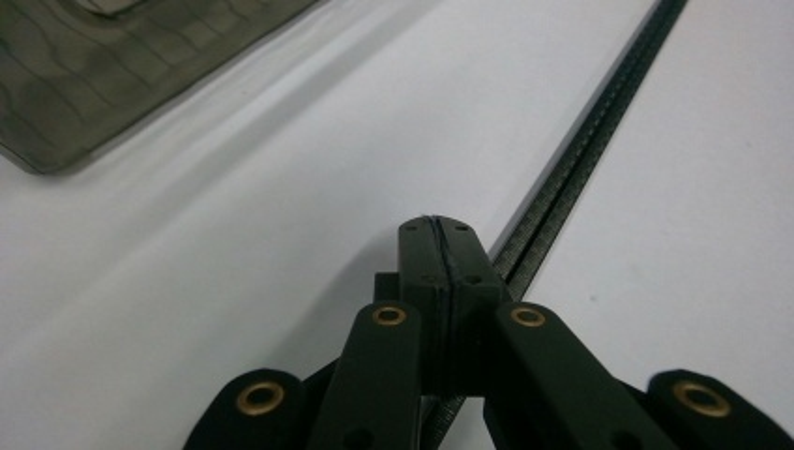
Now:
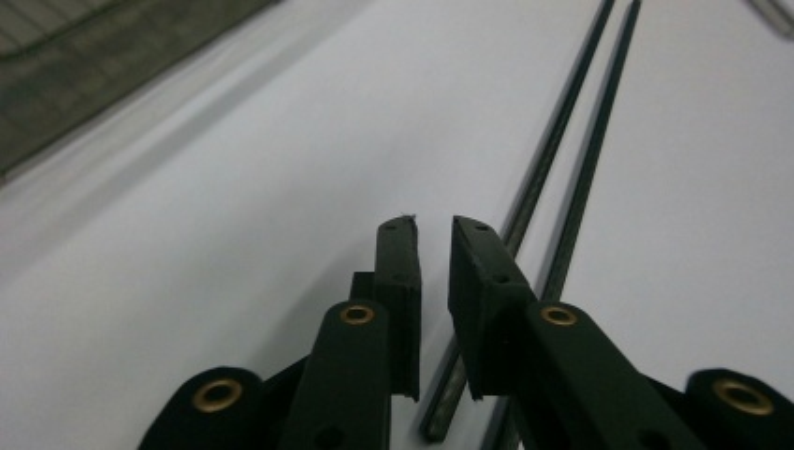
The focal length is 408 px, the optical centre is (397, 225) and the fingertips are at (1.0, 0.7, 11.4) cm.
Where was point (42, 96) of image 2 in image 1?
[129, 66]
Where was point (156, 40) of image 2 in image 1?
[249, 7]
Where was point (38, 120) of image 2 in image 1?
[125, 93]
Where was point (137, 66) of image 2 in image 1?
[228, 37]
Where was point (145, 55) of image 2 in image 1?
[235, 24]
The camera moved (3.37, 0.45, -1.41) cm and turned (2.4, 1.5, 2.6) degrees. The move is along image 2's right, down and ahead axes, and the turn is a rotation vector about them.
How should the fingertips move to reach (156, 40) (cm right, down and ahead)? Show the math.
Same point in image 1: (249, 7)
Lens distortion: small
With the camera's turn undone = (249, 7) rotated by (-2.4, -1.5, -2.6) degrees = (231, 33)
Disparity in x = 231 − 156 = 75 px
Pixels from centre = 231 − 397 = -166 px
Depth = (focal length × move right − pixels from centre × move ahead) / disparity = (408 × 3.37 − (-166) × (-1.41)) / 75 = (1374.96 − 234.06) / 75 = 1140.9 / 75 = 15.2 cm
Right of the camera ≈ -9.1 cm
Down from the camera ≈ -7.0 cm
Offset = (right, down, depth) − fingertips = (-9.1, -7.0, 15.2) − (1.0, 0.7, 11.4) = (-10.1, -7.7, 3.8) cm
Between the fingers? no
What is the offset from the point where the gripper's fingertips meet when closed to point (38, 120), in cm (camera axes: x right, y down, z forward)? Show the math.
Same point in image 1: (125, 93)
Lens distortion: small
With the camera's turn undone = (125, 93) rotated by (-2.4, -1.5, -2.6) degrees = (107, 122)
Disparity in x = 107 − 38 = 69 px
Pixels from centre = 107 − 397 = -290 px
Depth = (focal length × move right − pixels from centre × move ahead) / disparity = (408 × 3.37 − (-290) × (-1.41)) / 69 = (1374.96 − 408.9) / 69 = 966.06 / 69 = 14.0 cm
Right of the camera ≈ -12.5 cm
Down from the camera ≈ -3.6 cm
Offset = (right, down, depth) − fingertips = (-12.5, -3.6, 14.0) − (1.0, 0.7, 11.4) = (-13.5, -4.3, 2.6) cm
Between the fingers? no
